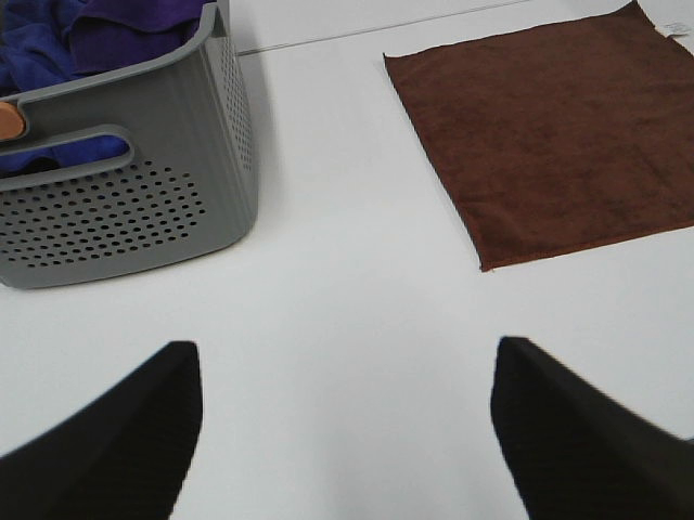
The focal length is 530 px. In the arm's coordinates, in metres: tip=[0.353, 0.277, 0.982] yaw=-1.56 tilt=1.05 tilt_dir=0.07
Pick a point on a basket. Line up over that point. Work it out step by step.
Basket: pixel (171, 200)
Where the gripper would land: below the picture
Error right in the picture ≈ -0.145 m
Error up in the picture ≈ 0.230 m
Picture right, in the arm's axes = (cos(yaw), sin(yaw)) = (cos(-1.56), sin(-1.56)) = (0.011, -1.000)
Picture up, in the arm's axes = (-sin(yaw), cos(yaw)) = (1.000, 0.011)
Move = error right × picture right + error up × picture up = -0.145 × (0.011, -1.000) + 0.230 × (1.000, 0.011) = (0.228, 0.148) m
Goal = tip + move = (0.353, 0.277) + (0.228, 0.148) = (0.581, 0.425) m
Length of the move = √(0.228² + 0.148²) = 0.272 m
Lined up before moving (within 0.02 m)? 0.272 ≥ 0.02, so no
